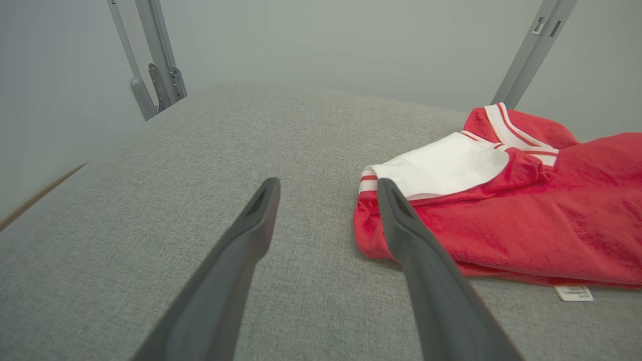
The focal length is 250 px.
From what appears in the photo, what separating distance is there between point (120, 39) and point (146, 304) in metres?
0.74

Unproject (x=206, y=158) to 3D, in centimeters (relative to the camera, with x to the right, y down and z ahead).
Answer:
(-11.8, -1.4, 25.6)

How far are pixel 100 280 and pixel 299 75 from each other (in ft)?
2.22

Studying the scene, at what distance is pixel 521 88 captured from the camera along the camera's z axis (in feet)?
2.08

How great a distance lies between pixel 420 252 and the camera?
2.83 inches

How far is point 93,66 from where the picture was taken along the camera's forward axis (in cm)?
54.4

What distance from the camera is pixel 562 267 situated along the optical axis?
0.15m

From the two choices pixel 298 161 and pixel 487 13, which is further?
pixel 487 13

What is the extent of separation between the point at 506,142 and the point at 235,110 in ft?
1.09

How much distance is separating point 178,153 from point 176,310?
0.24 meters

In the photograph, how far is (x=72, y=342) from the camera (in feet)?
0.44

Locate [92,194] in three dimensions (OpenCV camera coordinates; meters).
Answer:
(-0.208, 0.021, 0.218)

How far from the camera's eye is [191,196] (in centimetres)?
21.6

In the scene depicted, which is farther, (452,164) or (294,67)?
(294,67)

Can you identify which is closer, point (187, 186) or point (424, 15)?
point (187, 186)

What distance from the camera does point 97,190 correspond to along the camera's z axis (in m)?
0.22

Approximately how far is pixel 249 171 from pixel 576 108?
874 millimetres

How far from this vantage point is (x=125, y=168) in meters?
0.24

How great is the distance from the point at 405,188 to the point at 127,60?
79.7 cm

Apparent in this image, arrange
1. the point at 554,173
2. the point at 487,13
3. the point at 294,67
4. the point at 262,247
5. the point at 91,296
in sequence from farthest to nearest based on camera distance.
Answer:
the point at 294,67, the point at 487,13, the point at 554,173, the point at 91,296, the point at 262,247

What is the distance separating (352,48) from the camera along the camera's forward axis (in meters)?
0.65

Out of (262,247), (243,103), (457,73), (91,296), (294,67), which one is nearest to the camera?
(262,247)

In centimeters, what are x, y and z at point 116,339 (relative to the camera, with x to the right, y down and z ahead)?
(-12.1, 10.0, 13.9)
